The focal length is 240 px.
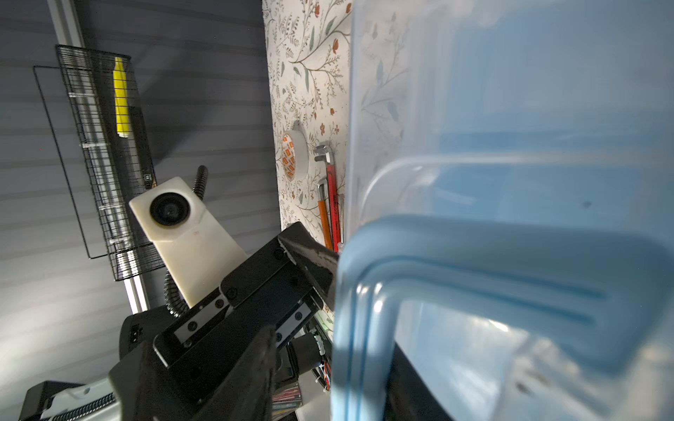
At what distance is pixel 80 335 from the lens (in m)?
0.56

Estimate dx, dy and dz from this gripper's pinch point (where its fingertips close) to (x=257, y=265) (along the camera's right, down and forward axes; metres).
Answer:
(-0.048, -0.010, 0.076)

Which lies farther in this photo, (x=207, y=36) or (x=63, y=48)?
(x=207, y=36)

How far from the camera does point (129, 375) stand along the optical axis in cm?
11.2

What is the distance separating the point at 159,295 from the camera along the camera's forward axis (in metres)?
0.62

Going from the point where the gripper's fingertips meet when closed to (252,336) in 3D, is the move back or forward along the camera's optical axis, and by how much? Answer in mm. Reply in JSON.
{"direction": "forward", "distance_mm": 71}

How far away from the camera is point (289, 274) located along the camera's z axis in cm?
17.9

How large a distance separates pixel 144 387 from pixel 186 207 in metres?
0.09

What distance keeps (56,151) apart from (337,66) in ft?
1.95

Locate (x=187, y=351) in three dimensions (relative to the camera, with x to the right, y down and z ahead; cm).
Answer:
(-8.8, 8.8, 15.1)

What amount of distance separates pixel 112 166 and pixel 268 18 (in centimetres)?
45.4

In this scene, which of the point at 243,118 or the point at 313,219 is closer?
the point at 313,219

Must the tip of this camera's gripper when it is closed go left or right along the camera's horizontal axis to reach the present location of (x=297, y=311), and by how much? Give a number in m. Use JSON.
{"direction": "left", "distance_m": 0.020}

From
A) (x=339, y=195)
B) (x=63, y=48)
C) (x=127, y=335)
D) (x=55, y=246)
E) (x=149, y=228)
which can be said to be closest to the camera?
(x=149, y=228)

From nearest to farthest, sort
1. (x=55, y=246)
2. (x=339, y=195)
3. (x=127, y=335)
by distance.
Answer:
(x=127, y=335)
(x=339, y=195)
(x=55, y=246)

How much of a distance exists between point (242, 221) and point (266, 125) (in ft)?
0.86

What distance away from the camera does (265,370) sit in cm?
8.2

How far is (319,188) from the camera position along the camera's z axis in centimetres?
39.8

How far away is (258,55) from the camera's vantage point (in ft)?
2.00

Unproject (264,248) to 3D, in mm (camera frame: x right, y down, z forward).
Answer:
(-44, 30, 174)

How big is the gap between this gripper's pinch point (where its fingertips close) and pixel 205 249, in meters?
0.12

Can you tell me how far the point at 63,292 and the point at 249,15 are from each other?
2.444ft

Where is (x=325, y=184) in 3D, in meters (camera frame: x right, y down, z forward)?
(0.001, -0.032, 0.390)

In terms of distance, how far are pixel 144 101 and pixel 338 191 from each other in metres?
0.49

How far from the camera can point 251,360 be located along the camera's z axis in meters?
0.07

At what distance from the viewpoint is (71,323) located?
1.810 feet

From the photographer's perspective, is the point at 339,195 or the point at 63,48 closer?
the point at 339,195
